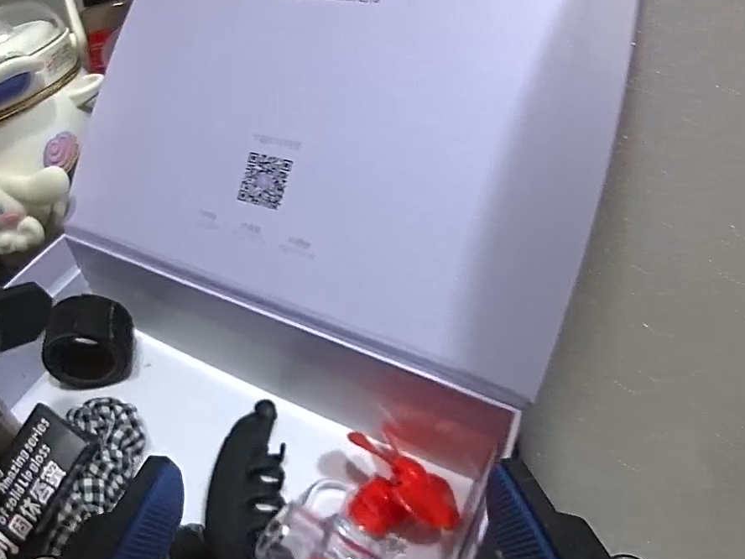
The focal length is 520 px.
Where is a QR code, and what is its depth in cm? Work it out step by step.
Pixel: (263, 177)
Opposite edges: (258, 205), (271, 155)
Size in pixels = sqrt((271 - 258)^2 + (205 - 155)^2) = 52 px
True size: about 1.9 cm
Depth = focal length * true size / size in pixels = 520 * 1.9 / 52 = 19.0 cm
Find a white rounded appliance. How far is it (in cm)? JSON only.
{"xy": [12, 94], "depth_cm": 18.7}
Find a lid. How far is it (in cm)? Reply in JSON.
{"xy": [2, 33], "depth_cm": 18.7}
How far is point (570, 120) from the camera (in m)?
0.141
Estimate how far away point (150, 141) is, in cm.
20.2
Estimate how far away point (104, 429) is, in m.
0.192
